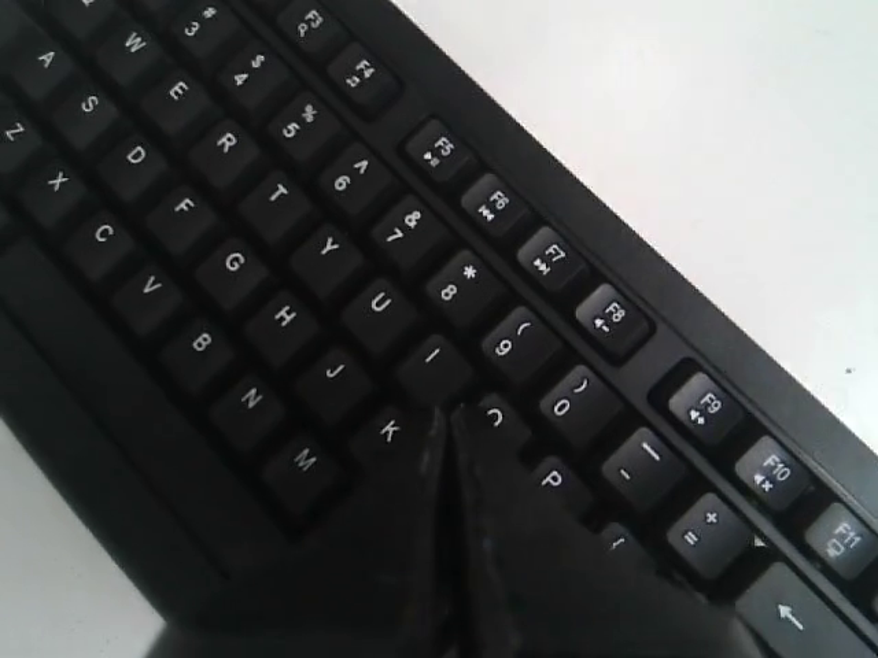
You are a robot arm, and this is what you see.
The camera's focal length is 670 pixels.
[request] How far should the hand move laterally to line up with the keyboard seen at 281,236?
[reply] I'd say 0.039 meters left.
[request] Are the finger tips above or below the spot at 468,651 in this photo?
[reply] In the photo, the finger tips are above the spot at 468,651.
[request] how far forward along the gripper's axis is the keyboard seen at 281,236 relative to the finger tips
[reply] 0.060 meters ahead.
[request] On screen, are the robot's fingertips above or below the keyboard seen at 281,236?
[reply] In the frame, the robot's fingertips are below the keyboard seen at 281,236.
